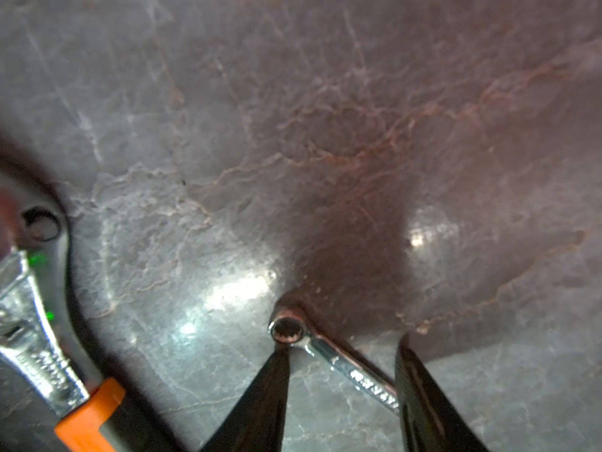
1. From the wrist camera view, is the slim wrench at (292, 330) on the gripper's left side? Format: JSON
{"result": true}
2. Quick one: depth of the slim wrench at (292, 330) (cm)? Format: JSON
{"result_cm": 8.9}
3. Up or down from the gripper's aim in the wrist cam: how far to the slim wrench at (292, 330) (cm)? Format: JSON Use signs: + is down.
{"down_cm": -1.7}
